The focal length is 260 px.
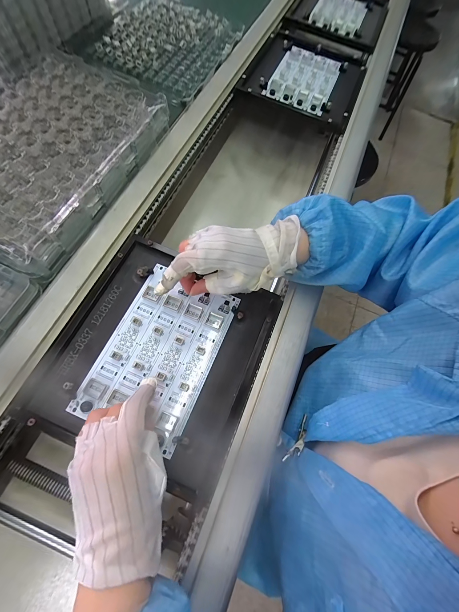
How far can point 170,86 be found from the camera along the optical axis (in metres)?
0.471

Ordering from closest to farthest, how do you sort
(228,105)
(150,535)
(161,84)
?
(150,535) → (161,84) → (228,105)

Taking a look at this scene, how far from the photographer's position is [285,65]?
0.583 meters

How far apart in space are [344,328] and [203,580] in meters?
1.142

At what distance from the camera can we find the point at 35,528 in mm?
307

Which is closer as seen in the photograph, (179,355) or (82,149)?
(179,355)

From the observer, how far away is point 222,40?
545 millimetres

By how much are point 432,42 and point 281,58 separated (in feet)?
6.660

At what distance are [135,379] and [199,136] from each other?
1.413ft

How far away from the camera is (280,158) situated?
2.035ft

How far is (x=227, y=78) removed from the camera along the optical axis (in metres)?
0.553

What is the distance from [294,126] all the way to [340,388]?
0.625 m

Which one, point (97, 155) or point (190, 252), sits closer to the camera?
point (190, 252)

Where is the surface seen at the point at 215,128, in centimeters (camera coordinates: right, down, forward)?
(-2.8, -35.3, 50.8)

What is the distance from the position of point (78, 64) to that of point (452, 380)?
632mm

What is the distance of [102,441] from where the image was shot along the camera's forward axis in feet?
0.707

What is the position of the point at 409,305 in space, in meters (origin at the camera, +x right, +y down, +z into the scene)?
(0.184, -0.001, 0.261)

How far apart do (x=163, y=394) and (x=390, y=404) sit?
0.235 metres

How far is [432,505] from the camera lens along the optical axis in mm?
180

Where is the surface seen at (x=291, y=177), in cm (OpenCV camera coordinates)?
(14.7, -30.6, 60.7)

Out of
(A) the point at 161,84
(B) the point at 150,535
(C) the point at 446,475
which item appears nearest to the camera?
(C) the point at 446,475

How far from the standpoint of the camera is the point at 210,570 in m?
0.241
